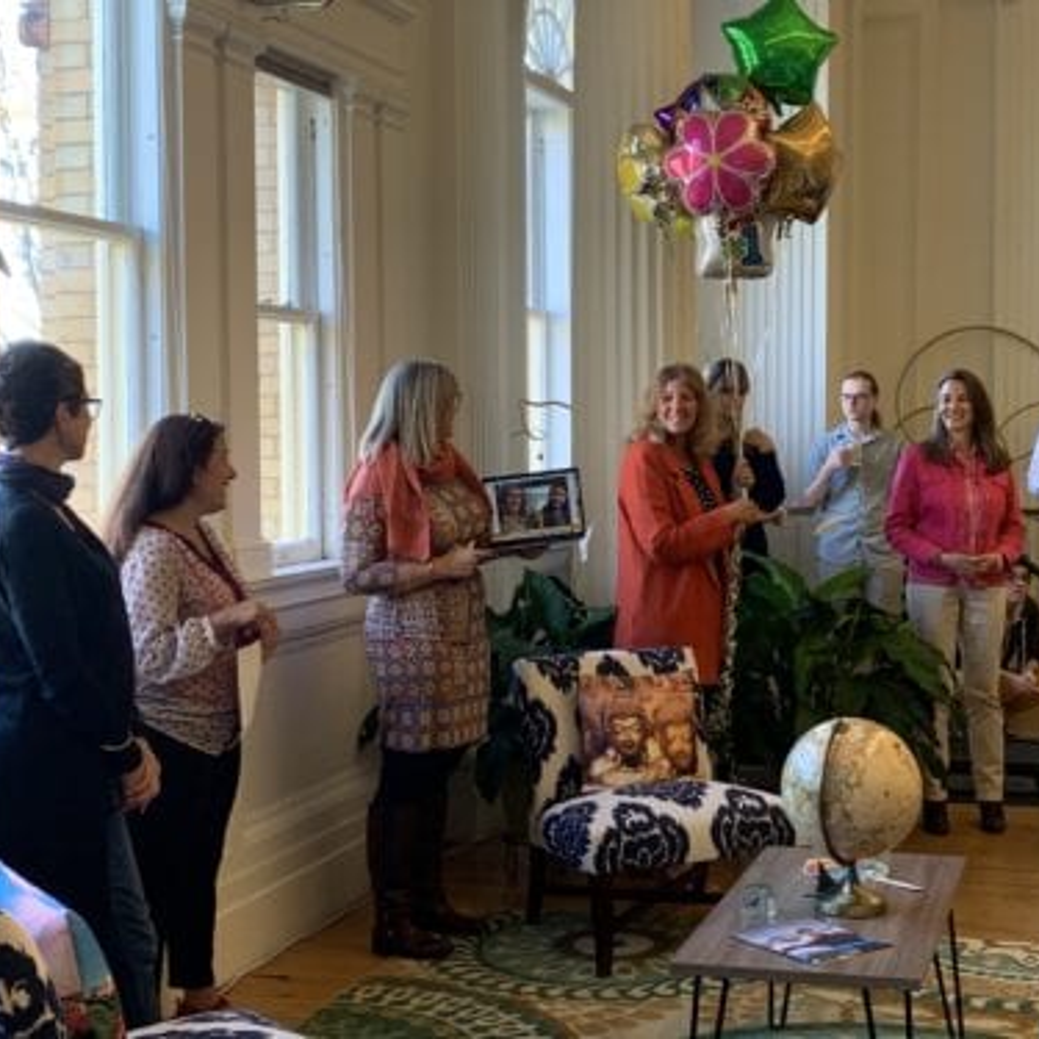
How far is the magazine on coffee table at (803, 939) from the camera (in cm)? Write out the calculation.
Endpoints: (741, 942), (887, 942)
Physical span ≈ 26.2 cm
Span in pixels = 887 − 741 = 146 px
Focal length ≈ 1800 px
Distance from the camera = focal length × physical span / span in pixels = 1800 × 26.2 / 146 = 323.0 cm
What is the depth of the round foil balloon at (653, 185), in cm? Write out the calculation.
Endpoints: (642, 121), (679, 232)
Physical span ≈ 35.5 cm
Span in pixels = √((679 − 642)² + (232 − 121)²) = 117 px
Distance from the camera = focal length × physical span / span in pixels = 1800 × 35.5 / 117 = 546.2 cm
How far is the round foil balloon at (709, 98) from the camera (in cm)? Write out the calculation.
Endpoints: (653, 118), (761, 91)
Physical span ≈ 33.7 cm
Span in pixels = √((761 − 653)² + (118 − 91)²) = 111 px
Distance from the camera = focal length × physical span / span in pixels = 1800 × 33.7 / 111 = 546.5 cm
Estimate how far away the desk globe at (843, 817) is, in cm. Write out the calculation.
Endpoints: (851, 717), (851, 918)
Physical span ≈ 36.4 cm
Span in pixels = 918 − 717 = 201 px
Distance from the camera = focal length × physical span / span in pixels = 1800 × 36.4 / 201 = 326.0 cm
